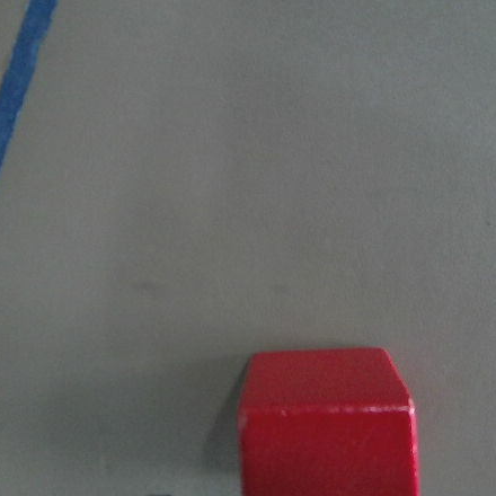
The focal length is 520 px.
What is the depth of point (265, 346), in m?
0.194
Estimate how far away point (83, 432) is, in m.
0.198
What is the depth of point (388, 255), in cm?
19.0
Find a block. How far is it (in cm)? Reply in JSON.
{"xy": [325, 416], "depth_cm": 14.4}
